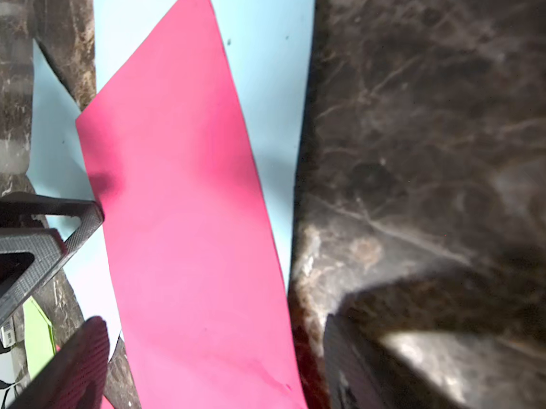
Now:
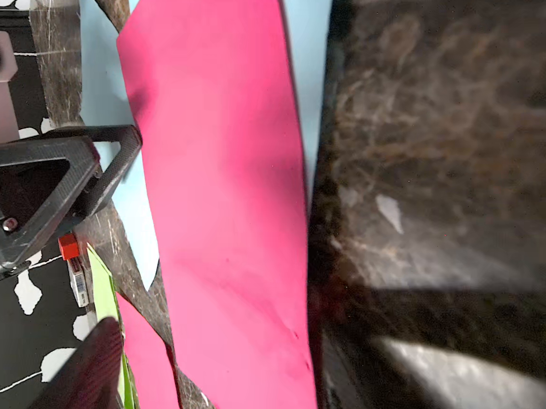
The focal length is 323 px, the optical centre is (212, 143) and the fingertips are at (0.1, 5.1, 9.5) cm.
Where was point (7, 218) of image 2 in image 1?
out of view
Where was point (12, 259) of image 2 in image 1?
out of view
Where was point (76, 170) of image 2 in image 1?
[41, 262]
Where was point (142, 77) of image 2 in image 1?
[104, 160]
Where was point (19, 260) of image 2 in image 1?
out of view
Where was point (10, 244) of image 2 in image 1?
out of view
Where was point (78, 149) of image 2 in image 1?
[44, 243]
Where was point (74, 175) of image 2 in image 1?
[38, 268]
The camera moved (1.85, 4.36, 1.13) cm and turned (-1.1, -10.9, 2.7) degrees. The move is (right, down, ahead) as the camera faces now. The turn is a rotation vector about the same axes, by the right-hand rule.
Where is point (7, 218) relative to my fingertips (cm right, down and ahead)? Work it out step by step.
Same point in image 1: out of view, so can't triangulate
Depth by eye ~ 16.7 cm
Right of the camera ~ -10.6 cm
Down from the camera ~ 3.6 cm
Offset = (right, down, depth) - fingertips = (-10.6, 3.6, 16.7) - (0.1, 5.1, 9.5) = (-10.7, -1.5, 7.2) cm
Between the fingers? no
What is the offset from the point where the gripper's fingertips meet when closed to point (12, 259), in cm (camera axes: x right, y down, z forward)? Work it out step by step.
Same point in image 1: out of view, so can't triangulate
Depth by eye ~ 16.8 cm
Right of the camera ~ -10.4 cm
Down from the camera ~ 5.6 cm
Offset = (right, down, depth) - fingertips = (-10.4, 5.6, 16.8) - (0.1, 5.1, 9.5) = (-10.5, 0.5, 7.3) cm
Between the fingers? no
